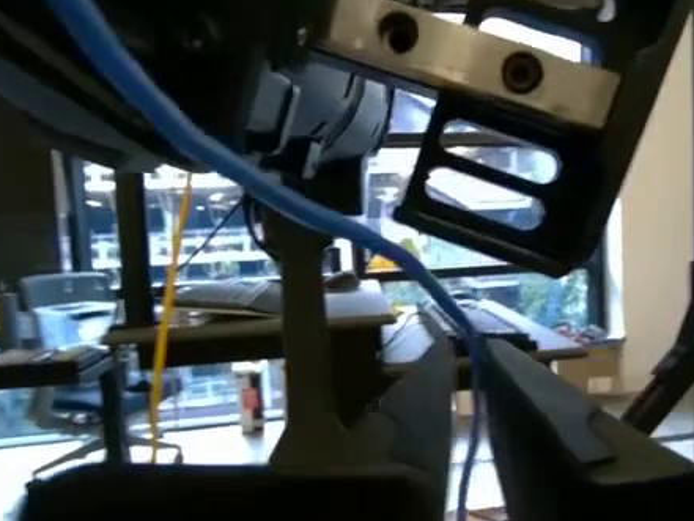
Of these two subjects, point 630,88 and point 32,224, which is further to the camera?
point 32,224

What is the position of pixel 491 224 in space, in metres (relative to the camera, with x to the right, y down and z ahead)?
(0.029, -0.007, 0.100)

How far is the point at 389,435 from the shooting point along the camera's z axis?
2.46 inches

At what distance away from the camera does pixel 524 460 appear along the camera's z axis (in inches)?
2.74

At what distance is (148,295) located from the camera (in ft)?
2.926

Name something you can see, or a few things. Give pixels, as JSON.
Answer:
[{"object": "strand", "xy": [376, 244]}, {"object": "cord", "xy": [477, 392]}]

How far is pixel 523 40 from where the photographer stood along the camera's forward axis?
0.311 feet

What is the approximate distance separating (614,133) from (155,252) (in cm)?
89.8

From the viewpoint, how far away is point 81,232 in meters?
3.230

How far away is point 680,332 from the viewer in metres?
0.430

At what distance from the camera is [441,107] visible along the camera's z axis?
0.098m

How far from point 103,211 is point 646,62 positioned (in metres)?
3.520

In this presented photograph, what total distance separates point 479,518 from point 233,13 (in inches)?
24.08

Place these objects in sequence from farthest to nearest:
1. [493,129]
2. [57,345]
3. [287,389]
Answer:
[57,345] → [287,389] → [493,129]

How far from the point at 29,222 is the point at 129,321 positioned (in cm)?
265.8

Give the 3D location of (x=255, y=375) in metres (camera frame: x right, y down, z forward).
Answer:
(-0.586, 0.756, 3.419)

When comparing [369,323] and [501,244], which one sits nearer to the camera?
[501,244]

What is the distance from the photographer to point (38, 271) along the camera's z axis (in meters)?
3.119
